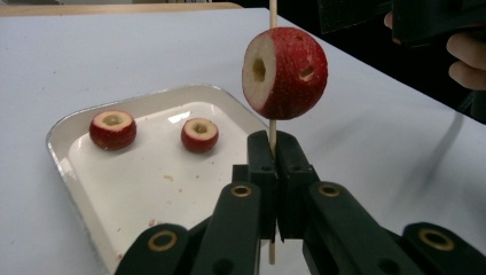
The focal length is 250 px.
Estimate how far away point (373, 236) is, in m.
0.053
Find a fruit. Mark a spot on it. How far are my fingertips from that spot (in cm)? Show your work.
Where the fingertips would meet: pixel (265, 151), depth ≈ 11.2 cm
Fruit: pixel (285, 60), depth ≈ 6.7 cm
Ahead = object depth - fingertip depth = 6.7 - 11.2 = -4.5 cm
Right of the fingertips ≈ 0.1 cm
Down from the fingertips ≈ -2.7 cm
Straight-line distance = √(ahead² + right² + down²) = √((-4.5)² + 0.1² + (-2.7)²) = 5.2 cm
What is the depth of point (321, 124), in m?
0.277
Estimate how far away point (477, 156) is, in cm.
30.0
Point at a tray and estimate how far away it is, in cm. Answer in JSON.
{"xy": [140, 186], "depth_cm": 16.8}
